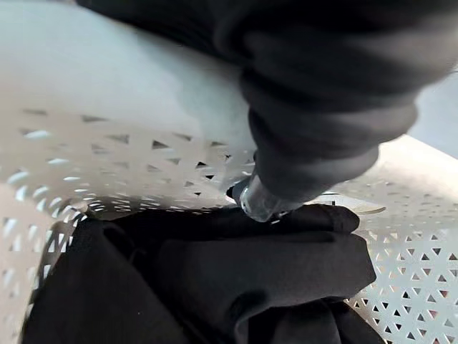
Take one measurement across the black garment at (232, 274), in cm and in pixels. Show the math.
Real span ≈ 19.3 cm
Opposite edges: (50, 274), (374, 274)
Span in the image = 374 - 50 = 324 px
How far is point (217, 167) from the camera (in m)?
0.087
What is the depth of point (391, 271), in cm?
21.2
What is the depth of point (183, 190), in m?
0.110
